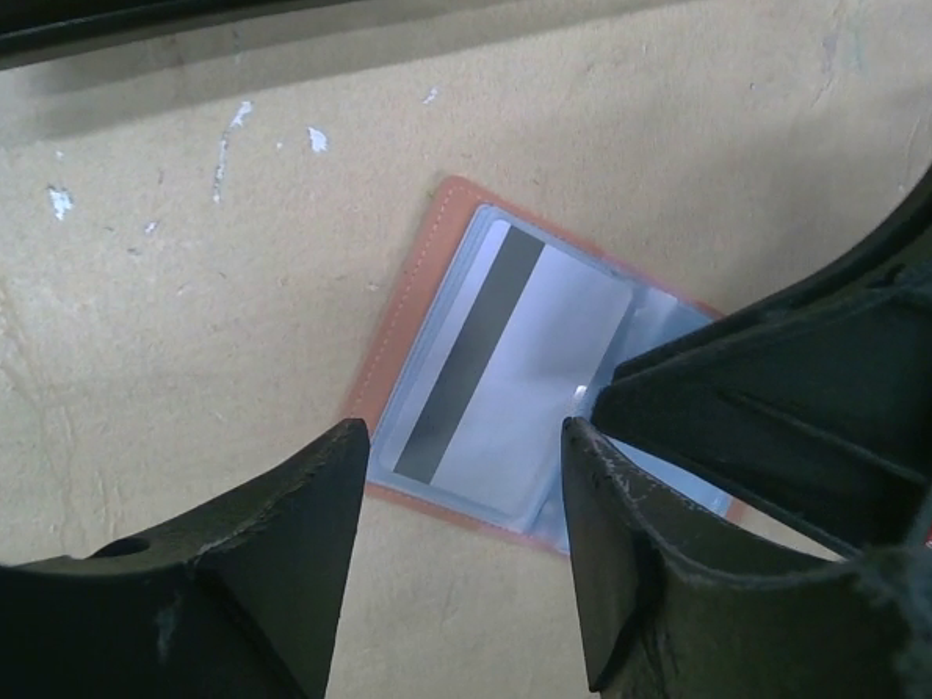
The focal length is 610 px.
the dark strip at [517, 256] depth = 20.1 centimeters.
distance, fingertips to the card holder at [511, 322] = 6.3 centimeters.
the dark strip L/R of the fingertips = Right.
